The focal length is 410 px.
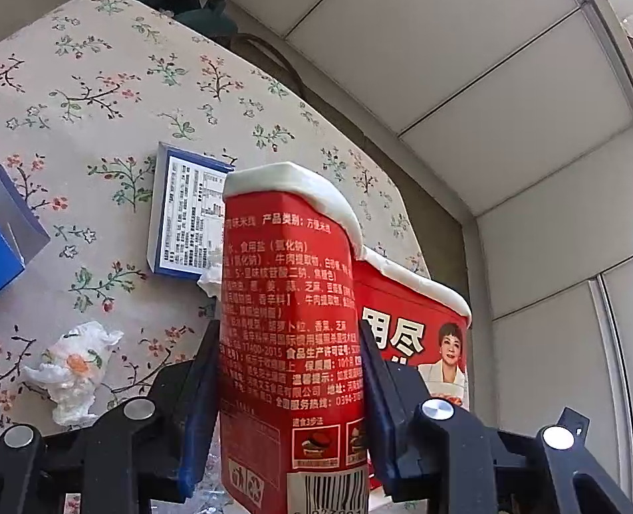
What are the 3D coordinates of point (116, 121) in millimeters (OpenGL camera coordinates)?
(-155, 104, -278)

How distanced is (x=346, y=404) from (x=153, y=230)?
8.38 inches

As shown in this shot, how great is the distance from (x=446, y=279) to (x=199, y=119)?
94.2cm

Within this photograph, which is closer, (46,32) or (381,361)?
(381,361)

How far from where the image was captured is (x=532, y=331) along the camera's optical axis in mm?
924

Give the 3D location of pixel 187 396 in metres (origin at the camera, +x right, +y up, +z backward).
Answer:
(-0.027, -0.030, -0.081)

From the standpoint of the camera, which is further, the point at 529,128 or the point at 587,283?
the point at 529,128

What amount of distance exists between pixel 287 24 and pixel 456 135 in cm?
53.8

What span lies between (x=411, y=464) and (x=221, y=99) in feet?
1.186

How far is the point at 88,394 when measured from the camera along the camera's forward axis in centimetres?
18.3

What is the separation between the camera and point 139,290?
249 millimetres

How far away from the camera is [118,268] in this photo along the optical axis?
24.5 centimetres

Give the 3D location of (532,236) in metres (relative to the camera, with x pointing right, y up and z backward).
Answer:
(0.616, 0.052, -1.056)

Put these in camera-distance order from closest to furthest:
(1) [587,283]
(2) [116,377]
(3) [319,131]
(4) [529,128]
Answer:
(2) [116,377], (3) [319,131], (1) [587,283], (4) [529,128]

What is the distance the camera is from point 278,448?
0.085 m

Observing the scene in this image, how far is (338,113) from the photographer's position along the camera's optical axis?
42.00 inches

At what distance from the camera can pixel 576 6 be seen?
68.9 centimetres

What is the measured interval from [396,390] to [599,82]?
1.148m

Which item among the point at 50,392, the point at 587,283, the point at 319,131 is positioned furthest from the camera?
the point at 587,283

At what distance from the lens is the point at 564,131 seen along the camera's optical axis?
3.163 ft

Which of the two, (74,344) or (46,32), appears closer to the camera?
(74,344)

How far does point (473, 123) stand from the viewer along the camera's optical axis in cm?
101.3

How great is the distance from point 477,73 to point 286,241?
1006mm
